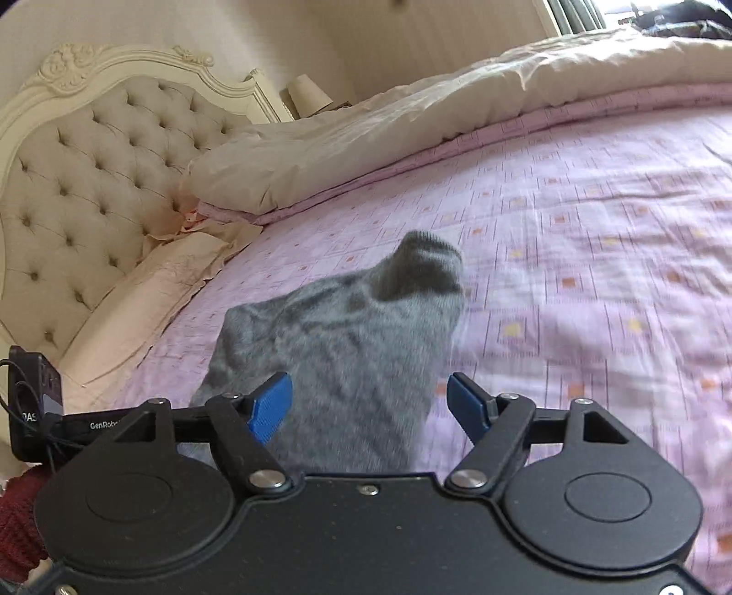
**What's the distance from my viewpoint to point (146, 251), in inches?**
That's 35.3 in.

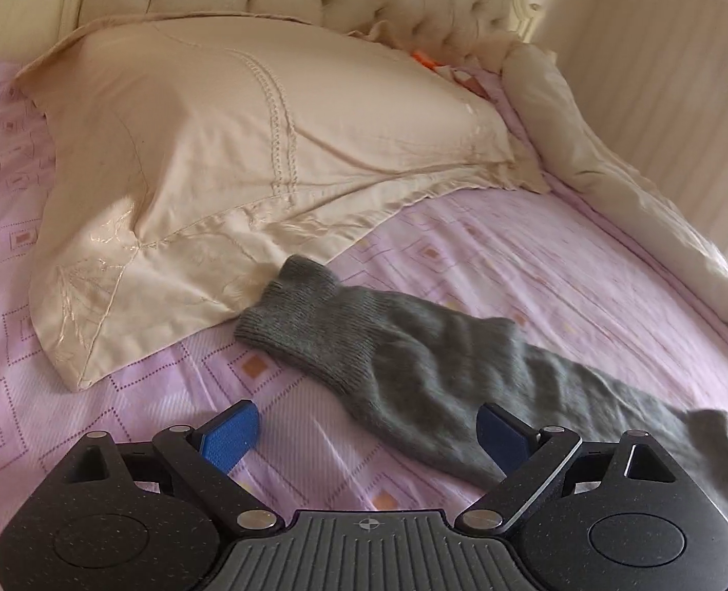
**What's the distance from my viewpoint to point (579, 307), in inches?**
That's 11.8 in.

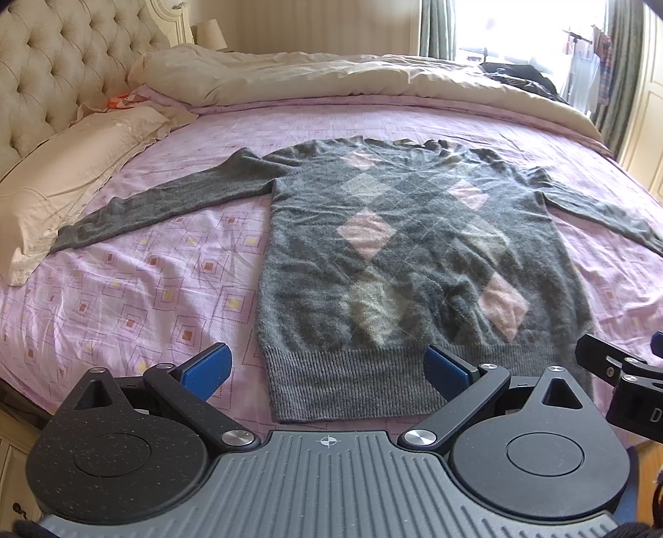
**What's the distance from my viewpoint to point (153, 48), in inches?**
That's 38.6 in.

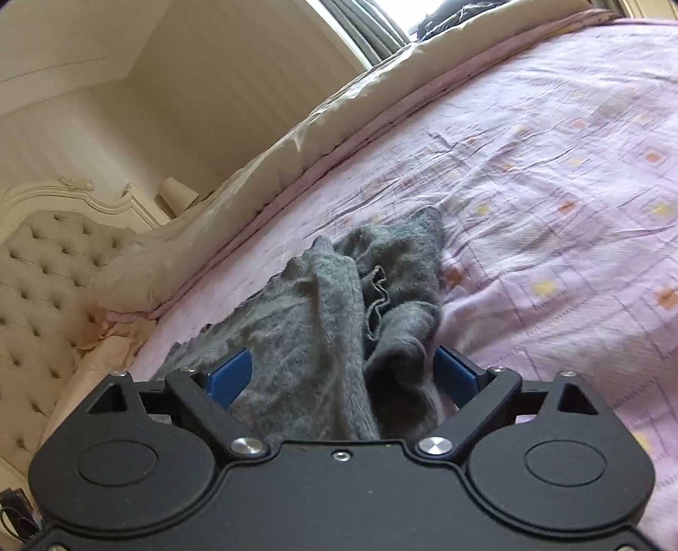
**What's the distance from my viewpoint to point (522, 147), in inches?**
That's 8.4 in.

